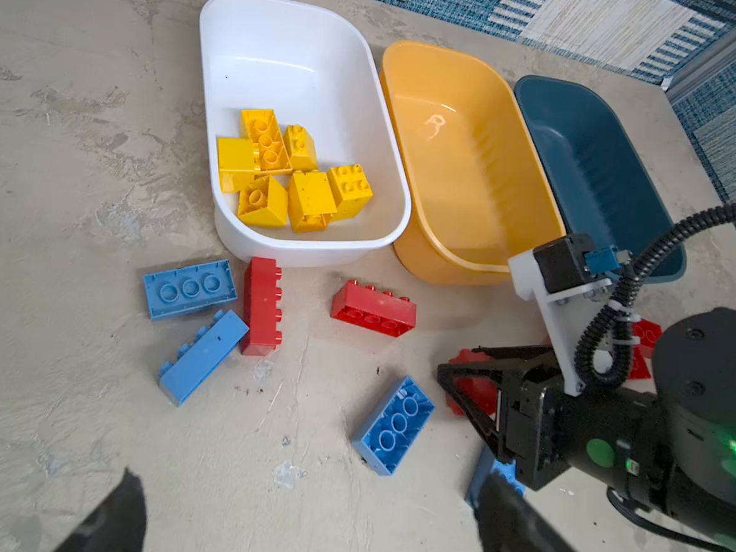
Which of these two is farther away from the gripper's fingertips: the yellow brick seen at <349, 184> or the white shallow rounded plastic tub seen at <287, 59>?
white shallow rounded plastic tub
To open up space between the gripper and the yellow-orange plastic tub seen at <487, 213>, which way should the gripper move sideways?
left
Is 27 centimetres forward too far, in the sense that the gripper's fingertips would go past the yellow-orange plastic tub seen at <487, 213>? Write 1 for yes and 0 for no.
0
